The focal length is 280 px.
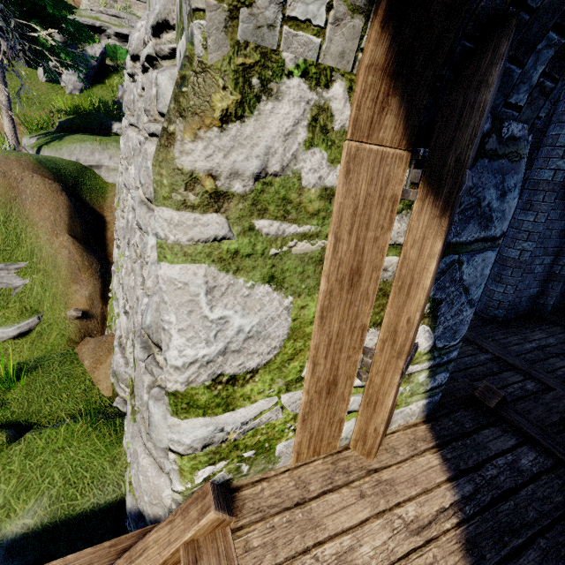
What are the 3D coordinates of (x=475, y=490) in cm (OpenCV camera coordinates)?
(139, 150, 204)

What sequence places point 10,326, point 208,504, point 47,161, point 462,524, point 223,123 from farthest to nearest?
point 47,161 > point 10,326 > point 462,524 > point 208,504 > point 223,123

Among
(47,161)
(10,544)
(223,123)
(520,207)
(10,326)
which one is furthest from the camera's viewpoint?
(47,161)

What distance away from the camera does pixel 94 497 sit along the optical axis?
2850 millimetres

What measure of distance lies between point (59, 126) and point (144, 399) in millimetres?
12194

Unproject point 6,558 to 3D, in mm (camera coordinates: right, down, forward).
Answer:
(-2357, 2357, 2414)

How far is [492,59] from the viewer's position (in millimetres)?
1291

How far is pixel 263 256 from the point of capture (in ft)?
4.46

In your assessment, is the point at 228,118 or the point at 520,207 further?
the point at 520,207

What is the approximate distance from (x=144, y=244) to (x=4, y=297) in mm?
3988

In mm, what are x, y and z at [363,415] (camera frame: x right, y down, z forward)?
(595, 979, 2082)

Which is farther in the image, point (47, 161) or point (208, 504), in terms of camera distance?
point (47, 161)

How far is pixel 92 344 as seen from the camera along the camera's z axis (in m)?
4.36

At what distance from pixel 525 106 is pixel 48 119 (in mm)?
13737

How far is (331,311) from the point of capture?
165cm

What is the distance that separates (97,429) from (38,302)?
323cm

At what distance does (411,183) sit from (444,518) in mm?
2129

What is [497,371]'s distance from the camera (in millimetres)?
4375

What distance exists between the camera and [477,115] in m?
1.32

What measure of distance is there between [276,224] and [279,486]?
1762 mm

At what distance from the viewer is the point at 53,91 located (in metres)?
14.3

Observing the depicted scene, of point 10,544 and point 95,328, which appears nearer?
point 10,544

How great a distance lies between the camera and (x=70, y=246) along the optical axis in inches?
207
